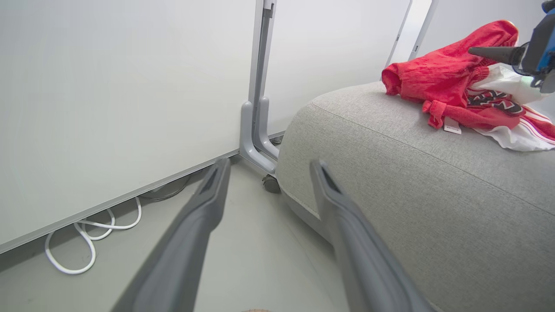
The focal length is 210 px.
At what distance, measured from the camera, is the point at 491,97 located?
0.343 m

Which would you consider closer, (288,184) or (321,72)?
(288,184)

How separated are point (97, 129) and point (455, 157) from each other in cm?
59.1

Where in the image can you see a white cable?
(86, 242)

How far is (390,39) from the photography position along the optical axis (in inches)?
45.37

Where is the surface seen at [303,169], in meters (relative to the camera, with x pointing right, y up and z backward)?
(0.057, -0.043, -0.443)

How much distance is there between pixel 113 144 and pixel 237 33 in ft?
1.206

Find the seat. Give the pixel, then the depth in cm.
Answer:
(411,195), 30.5 cm

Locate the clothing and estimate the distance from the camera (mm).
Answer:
[438, 73], 343 mm

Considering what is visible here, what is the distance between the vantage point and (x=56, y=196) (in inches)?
14.96

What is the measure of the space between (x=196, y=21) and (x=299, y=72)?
40.9 cm

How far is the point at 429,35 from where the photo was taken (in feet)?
3.613

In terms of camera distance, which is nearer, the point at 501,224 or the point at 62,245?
the point at 501,224

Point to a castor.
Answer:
[270, 184]

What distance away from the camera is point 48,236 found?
1.459 feet

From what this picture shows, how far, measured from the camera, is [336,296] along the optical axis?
43.3cm

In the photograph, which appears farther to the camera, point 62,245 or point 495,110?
point 62,245

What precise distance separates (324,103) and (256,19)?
0.966 ft

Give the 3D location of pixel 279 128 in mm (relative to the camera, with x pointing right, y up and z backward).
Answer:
(13, 83, -834)

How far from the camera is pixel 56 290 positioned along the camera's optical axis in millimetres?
367

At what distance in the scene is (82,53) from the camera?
1.054ft
